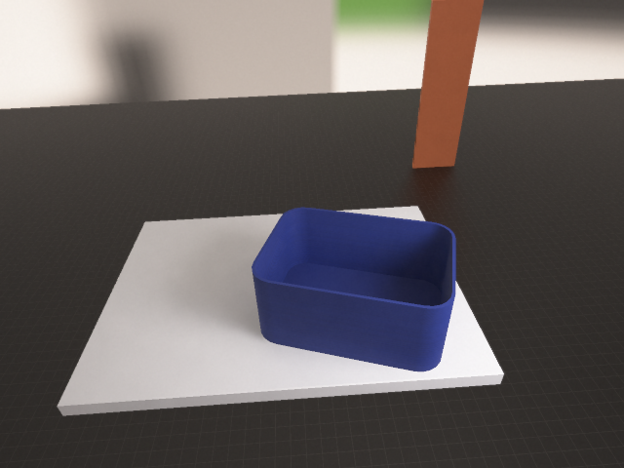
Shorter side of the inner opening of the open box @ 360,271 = 22cm
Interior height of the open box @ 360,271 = 14cm
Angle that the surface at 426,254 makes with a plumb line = 0°
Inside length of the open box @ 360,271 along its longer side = 32cm
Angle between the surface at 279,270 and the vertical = 0°
